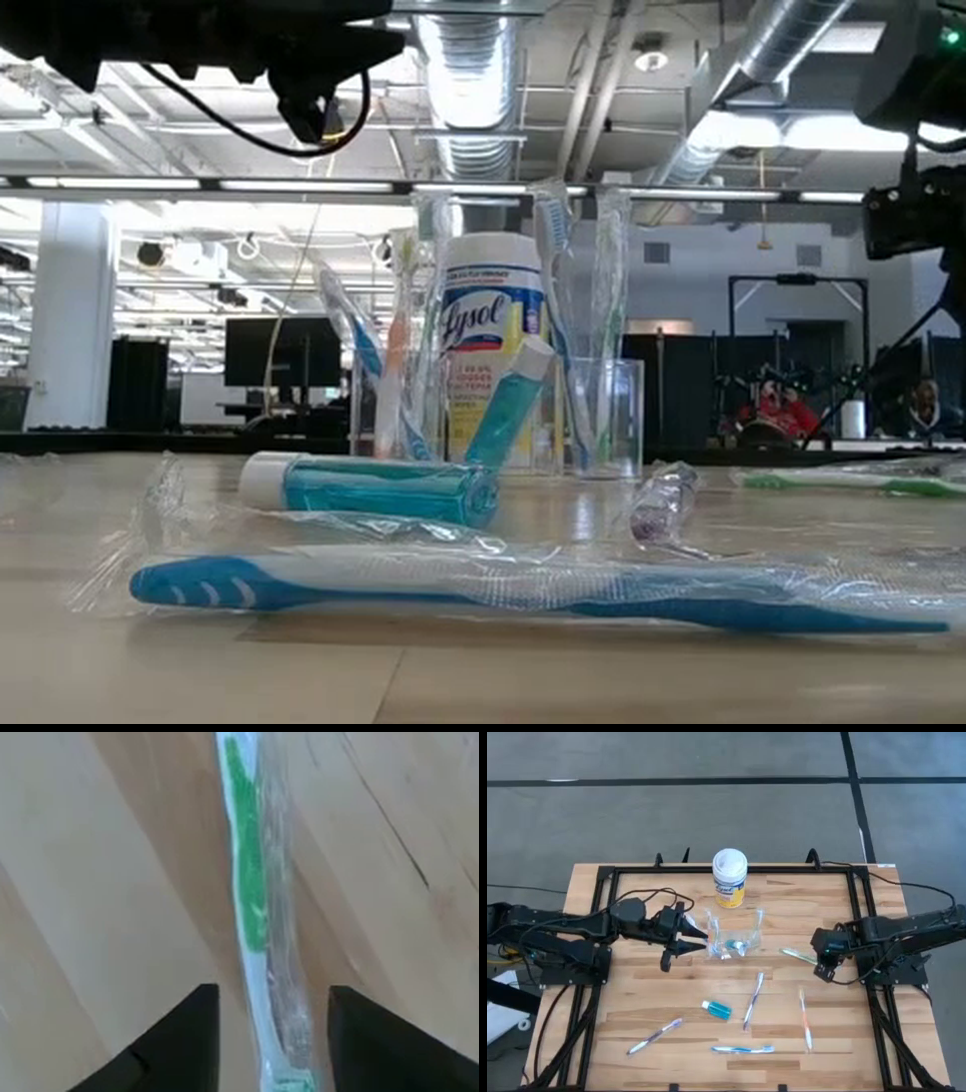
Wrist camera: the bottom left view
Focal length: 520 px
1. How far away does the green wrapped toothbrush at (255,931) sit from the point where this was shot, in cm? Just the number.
16.1
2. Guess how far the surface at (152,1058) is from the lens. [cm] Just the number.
7.1
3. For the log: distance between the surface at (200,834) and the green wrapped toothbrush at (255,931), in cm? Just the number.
3.5
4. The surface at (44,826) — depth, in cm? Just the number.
16.4
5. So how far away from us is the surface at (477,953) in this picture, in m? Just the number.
0.164
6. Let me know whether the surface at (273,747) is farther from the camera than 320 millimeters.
no
